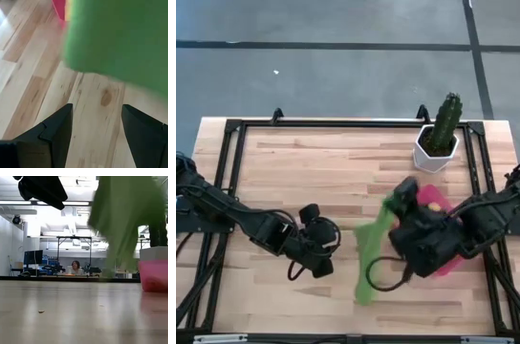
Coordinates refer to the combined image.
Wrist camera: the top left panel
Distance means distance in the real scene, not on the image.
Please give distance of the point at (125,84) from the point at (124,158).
Roughly 10.6 cm
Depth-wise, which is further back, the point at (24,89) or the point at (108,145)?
The point at (24,89)
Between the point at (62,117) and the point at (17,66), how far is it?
Roughly 21.9 cm
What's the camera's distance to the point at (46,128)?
Roughly 6.8 cm
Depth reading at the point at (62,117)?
Roughly 8.0 cm
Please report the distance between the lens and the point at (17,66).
Roughly 26.6 cm
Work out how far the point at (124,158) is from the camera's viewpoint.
Roughly 19.6 cm
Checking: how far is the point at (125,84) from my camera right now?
Roughly 23.4 cm
